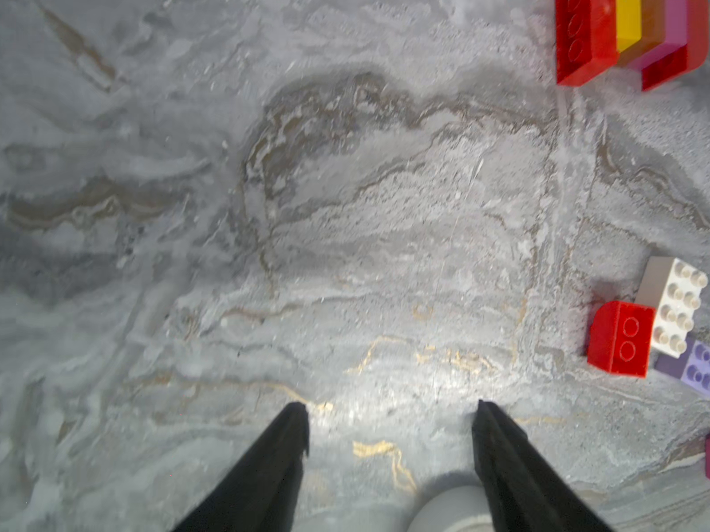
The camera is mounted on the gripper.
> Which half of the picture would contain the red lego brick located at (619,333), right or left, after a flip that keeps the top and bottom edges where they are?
Left
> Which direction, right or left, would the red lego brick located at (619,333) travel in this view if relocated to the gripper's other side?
Left
